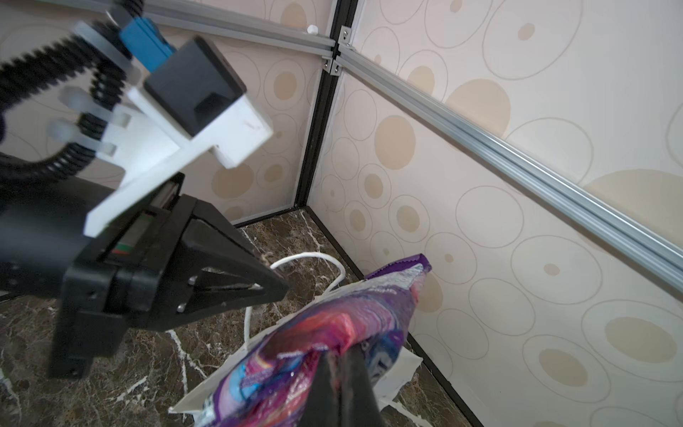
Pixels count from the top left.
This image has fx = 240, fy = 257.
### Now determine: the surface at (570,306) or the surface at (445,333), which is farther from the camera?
surface at (445,333)

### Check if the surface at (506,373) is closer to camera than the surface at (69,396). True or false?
False

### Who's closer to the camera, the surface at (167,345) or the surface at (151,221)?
surface at (151,221)

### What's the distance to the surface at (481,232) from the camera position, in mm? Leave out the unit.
422

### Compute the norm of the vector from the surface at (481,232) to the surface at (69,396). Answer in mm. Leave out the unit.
676

